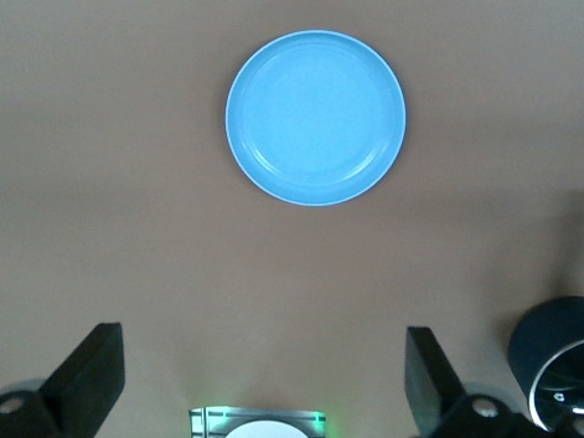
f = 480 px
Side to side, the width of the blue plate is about 8 inches.
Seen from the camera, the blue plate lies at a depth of 21 inches.
